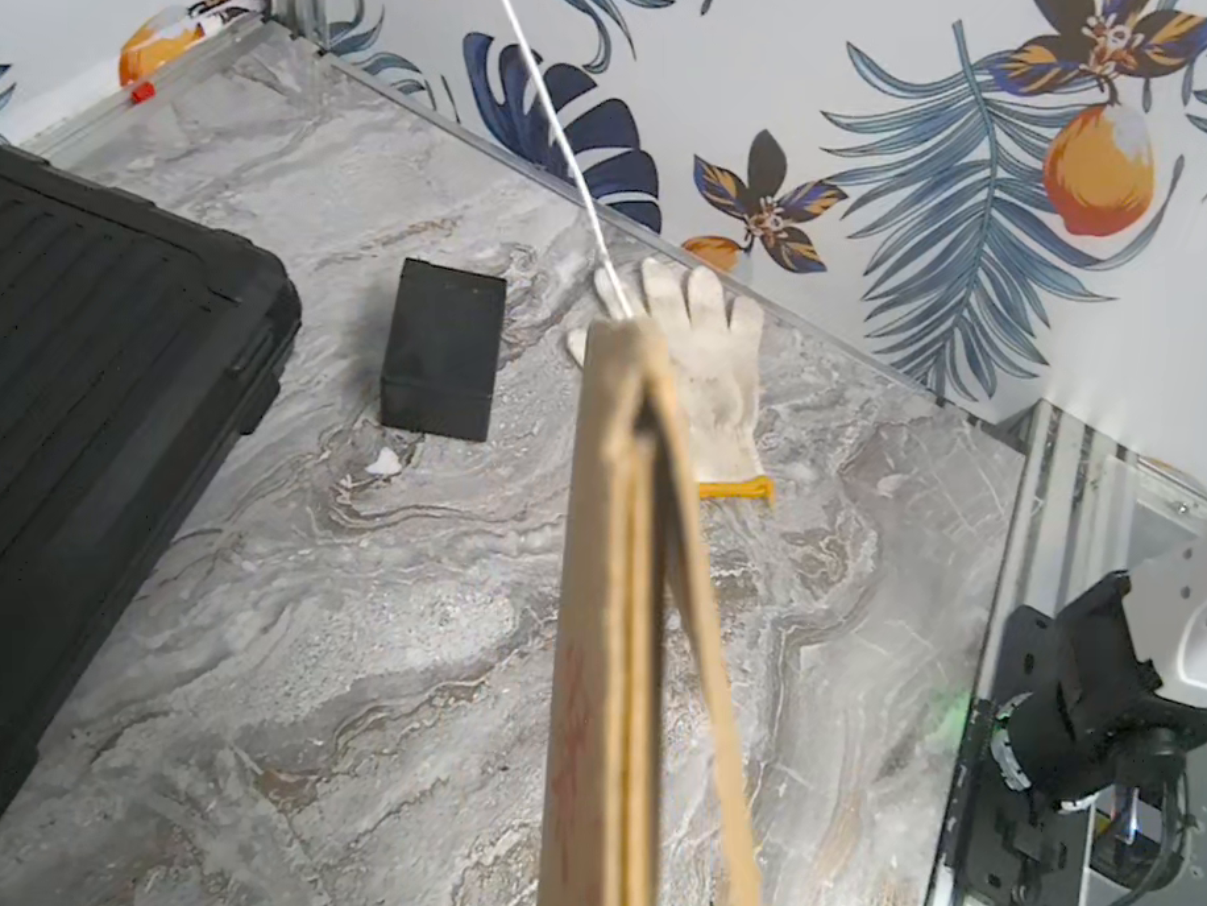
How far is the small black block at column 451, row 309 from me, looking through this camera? 589 millimeters
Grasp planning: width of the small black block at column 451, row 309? 68 millimeters
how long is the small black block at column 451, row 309 108 millimeters
